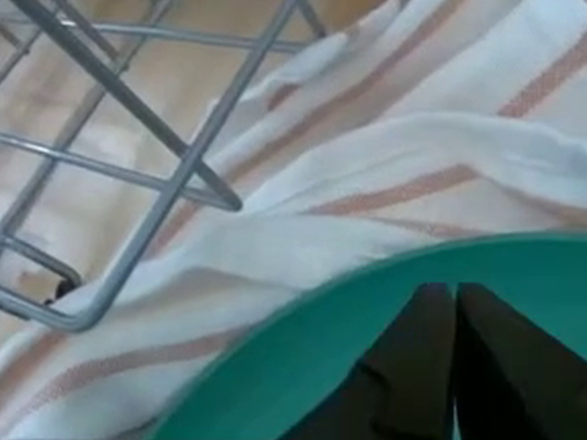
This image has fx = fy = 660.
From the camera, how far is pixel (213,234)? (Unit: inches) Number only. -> 8.0
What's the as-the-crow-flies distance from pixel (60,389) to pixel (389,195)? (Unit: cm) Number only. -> 10.8
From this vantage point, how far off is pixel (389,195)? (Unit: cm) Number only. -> 19.9
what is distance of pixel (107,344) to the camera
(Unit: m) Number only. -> 0.196
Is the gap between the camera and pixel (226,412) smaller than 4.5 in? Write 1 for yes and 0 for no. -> 0
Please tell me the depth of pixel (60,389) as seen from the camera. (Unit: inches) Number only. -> 7.6
